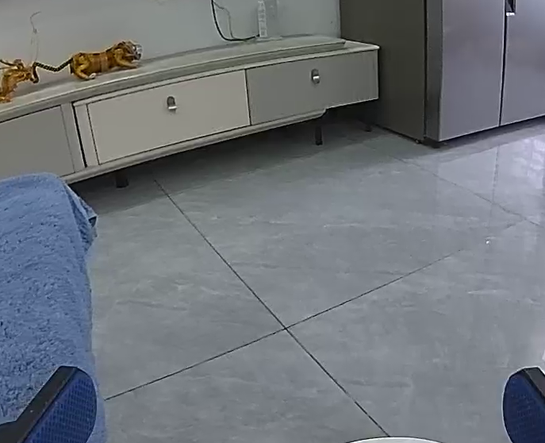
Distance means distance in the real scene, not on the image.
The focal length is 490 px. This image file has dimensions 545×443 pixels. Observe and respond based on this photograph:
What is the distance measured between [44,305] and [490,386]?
768 millimetres

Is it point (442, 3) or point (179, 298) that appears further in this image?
point (442, 3)

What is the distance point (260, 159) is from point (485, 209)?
84.2 cm

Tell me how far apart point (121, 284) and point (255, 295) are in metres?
0.351

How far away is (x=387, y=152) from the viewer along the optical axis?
5.935ft

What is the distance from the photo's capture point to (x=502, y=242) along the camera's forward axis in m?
1.206

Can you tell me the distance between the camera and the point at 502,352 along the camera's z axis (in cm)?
86.0

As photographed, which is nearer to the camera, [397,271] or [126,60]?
[397,271]

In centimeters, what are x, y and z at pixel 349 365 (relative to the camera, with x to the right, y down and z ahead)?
(14.2, 26.9, 87.8)

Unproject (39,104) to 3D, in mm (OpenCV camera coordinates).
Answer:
(-725, -363, 1362)

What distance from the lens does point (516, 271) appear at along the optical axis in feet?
3.564

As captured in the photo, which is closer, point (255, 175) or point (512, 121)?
point (255, 175)

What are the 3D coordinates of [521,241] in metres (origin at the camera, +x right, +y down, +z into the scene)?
(0.671, 0.052, 1.198)

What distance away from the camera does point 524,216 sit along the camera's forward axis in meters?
1.314

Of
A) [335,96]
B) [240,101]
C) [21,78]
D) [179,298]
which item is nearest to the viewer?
[179,298]

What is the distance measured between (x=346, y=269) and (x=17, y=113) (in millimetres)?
1078

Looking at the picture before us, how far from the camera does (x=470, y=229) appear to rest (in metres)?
1.272

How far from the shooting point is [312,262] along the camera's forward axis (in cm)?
120.3

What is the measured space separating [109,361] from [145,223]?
587 mm

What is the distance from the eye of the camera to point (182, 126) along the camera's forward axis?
163.2cm

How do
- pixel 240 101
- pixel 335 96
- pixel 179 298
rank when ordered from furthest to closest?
pixel 335 96 > pixel 240 101 > pixel 179 298

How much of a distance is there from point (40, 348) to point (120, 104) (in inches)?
53.46

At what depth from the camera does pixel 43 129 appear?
1.396m
